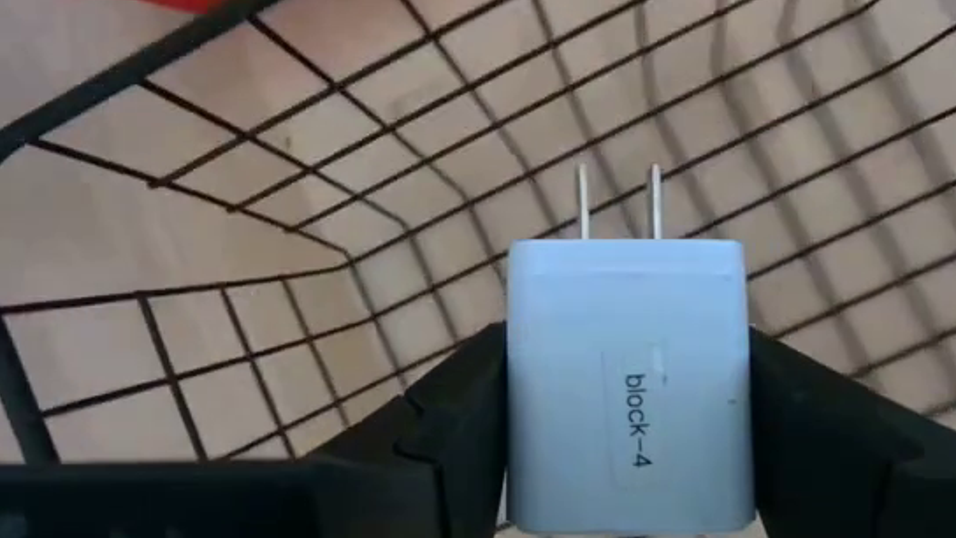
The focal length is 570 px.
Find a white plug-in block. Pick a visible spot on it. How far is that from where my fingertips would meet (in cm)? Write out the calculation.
Where the fingertips would meet: at (615, 344), depth ≈ 10.9 cm
White plug-in block: at (631, 368), depth ≈ 8.4 cm
Forward = object depth - fingertip depth = 8.4 - 10.9 = -2.5 cm
Right of the fingertips ≈ 0.0 cm
Down from the fingertips ≈ -0.1 cm
Straight-line distance = √(forward² + right² + down²) = √((-2.5)² + 0.0² + (-0.1)²) = 2.5 cm
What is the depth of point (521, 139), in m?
0.231
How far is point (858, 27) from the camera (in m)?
0.217
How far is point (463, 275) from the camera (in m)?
0.233
